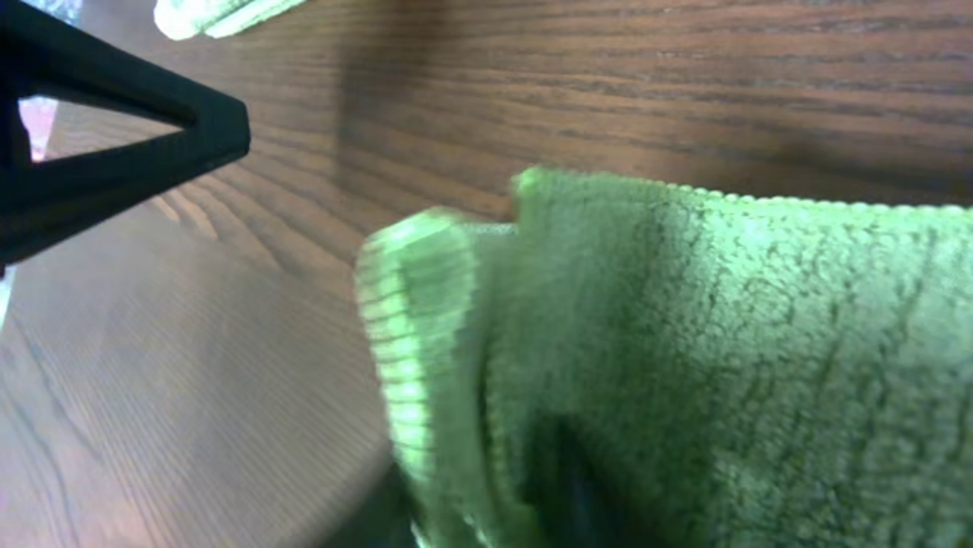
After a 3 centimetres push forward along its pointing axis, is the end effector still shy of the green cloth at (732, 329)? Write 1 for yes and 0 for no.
0
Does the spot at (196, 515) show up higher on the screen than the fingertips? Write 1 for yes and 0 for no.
0
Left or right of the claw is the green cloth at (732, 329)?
right
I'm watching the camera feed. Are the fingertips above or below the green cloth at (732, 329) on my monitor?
below
